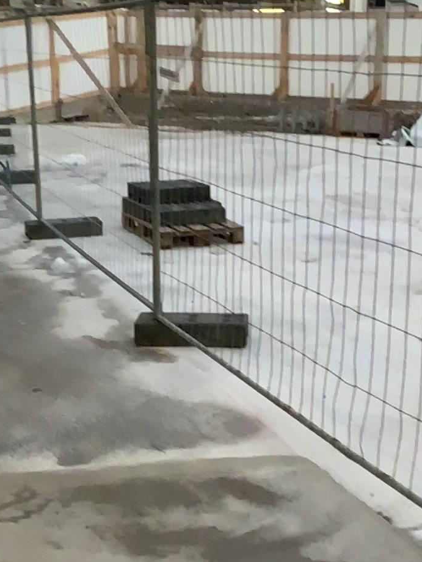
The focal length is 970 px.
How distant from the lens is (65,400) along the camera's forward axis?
4800 millimetres

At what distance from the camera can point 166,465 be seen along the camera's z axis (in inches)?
159

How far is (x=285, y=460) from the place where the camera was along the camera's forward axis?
4069 mm

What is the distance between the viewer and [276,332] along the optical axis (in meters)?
4.43

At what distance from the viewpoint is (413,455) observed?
3.53m

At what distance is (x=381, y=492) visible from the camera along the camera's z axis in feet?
12.2

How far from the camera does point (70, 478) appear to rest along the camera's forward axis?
12.9ft

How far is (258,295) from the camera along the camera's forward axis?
4577mm
